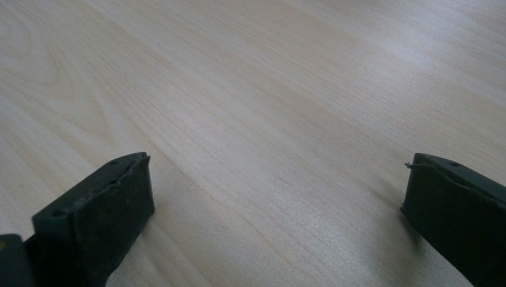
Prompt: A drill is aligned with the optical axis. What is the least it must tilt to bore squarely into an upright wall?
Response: Around 60 degrees.

